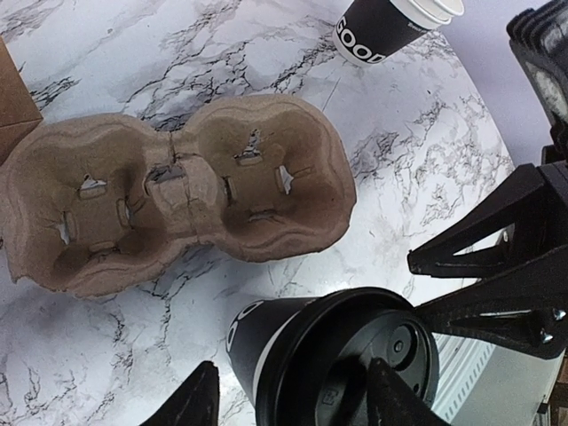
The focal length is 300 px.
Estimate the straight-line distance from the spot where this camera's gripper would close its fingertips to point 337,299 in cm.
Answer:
3.2

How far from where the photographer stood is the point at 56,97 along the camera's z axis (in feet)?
0.532

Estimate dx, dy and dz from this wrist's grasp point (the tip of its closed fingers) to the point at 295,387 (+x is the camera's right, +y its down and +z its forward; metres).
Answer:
(0.001, 0.002, -0.005)

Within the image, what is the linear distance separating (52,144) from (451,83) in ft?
1.629

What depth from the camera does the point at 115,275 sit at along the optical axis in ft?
0.425

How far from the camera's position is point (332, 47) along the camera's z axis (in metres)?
0.286

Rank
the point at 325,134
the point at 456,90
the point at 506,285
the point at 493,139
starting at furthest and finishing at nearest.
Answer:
the point at 493,139 → the point at 456,90 → the point at 325,134 → the point at 506,285

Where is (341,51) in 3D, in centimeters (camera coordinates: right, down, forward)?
(5.6, -18.0, 28.4)

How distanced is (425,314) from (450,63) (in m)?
0.472

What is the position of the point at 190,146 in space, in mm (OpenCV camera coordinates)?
(-60, -44, 172)

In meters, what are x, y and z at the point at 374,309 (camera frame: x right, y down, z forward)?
(0.032, 0.034, 0.106)

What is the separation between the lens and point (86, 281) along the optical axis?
121 mm

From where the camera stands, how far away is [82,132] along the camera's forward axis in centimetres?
13.4

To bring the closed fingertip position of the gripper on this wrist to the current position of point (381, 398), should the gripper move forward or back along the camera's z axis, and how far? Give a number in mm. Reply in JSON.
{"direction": "back", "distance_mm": 19}

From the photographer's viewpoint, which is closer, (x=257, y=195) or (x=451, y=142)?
(x=257, y=195)

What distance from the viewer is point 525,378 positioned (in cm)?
39.9

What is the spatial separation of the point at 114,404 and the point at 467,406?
40.9 cm

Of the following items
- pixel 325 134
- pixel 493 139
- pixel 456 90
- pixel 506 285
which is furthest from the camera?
pixel 493 139

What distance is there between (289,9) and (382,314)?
0.314 m

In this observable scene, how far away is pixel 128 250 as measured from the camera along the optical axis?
0.560 feet

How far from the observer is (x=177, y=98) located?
0.204m

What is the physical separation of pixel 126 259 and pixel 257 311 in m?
0.079

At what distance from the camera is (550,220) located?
104 mm

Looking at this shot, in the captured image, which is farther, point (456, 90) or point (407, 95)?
point (456, 90)

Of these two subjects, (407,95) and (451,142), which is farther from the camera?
(451,142)

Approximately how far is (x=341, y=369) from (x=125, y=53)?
255 millimetres

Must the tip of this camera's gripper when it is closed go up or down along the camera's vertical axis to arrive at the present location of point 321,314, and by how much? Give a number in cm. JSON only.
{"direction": "up", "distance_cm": 2.0}
